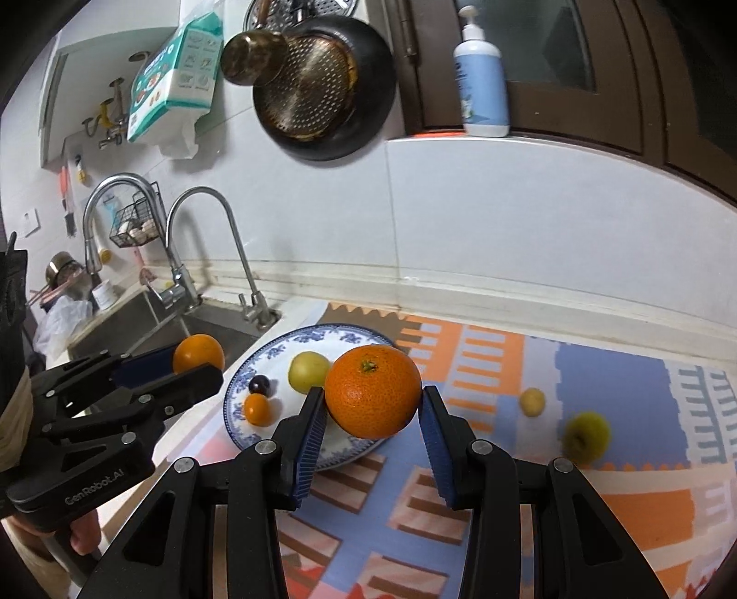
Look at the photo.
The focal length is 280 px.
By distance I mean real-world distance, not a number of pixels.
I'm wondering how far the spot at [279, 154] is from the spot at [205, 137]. I get 20.9 cm.
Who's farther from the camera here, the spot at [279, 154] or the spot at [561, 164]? The spot at [279, 154] is the more distant one.
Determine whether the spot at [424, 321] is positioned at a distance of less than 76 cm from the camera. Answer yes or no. yes
